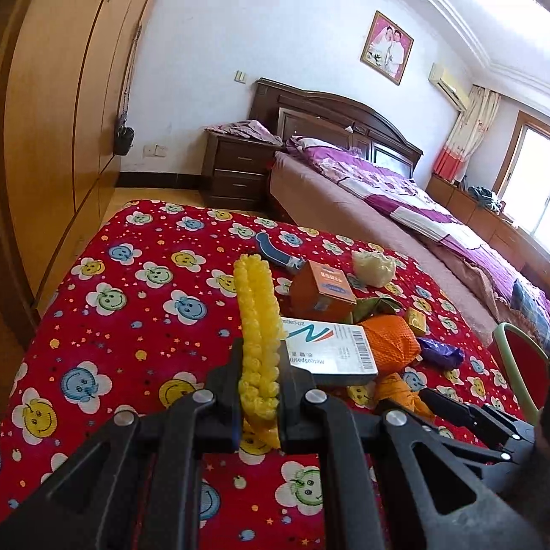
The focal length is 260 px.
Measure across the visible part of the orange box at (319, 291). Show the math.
Actual span ≈ 6.5 cm
Edges: (290, 287), (354, 296)
Span in the image = √((354 - 290)² + (296 - 287)²) = 65 px
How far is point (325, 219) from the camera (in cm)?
121.6
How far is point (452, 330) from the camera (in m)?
0.307
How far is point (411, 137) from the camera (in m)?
2.264
